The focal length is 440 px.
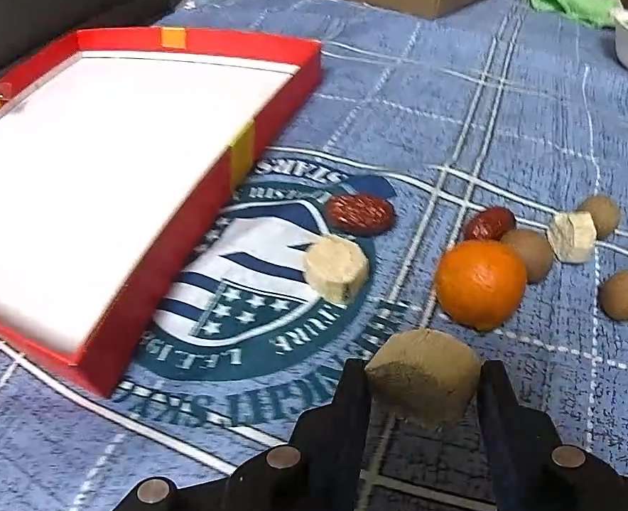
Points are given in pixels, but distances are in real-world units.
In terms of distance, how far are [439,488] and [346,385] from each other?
0.05m

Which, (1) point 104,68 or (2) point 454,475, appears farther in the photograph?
(1) point 104,68

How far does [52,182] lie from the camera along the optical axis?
0.23m

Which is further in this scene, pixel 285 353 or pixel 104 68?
pixel 104 68

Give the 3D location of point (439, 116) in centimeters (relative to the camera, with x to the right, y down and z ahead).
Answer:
(7.9, -9.2, 26.8)

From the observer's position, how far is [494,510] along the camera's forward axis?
113 millimetres

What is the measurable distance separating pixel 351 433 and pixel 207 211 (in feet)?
0.45

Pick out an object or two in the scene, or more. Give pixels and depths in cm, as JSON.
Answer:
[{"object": "kiwi", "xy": [423, 375], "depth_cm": 10.4}]

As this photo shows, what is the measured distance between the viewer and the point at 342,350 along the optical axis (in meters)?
0.16

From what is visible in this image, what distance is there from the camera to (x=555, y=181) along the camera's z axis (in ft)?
0.70

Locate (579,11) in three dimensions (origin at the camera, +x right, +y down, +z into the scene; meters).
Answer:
(0.341, -0.343, 0.450)

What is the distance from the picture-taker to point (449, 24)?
15.74 inches

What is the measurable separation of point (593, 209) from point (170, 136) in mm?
243

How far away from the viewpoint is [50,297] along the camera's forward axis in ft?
0.58

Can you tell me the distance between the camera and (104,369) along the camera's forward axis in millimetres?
146

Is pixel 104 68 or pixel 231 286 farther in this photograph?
pixel 104 68

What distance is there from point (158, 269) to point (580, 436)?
0.17 m

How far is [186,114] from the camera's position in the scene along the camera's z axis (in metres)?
0.27
